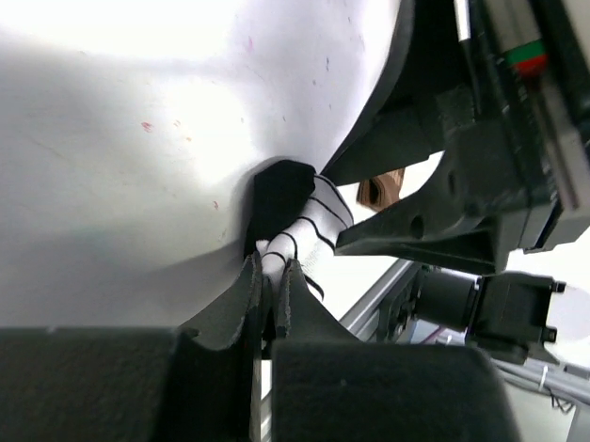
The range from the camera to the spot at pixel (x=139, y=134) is 4.5 inches.
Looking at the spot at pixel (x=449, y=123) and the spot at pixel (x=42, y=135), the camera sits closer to the spot at pixel (x=42, y=135).
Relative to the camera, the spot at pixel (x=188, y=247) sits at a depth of 5.5 inches.
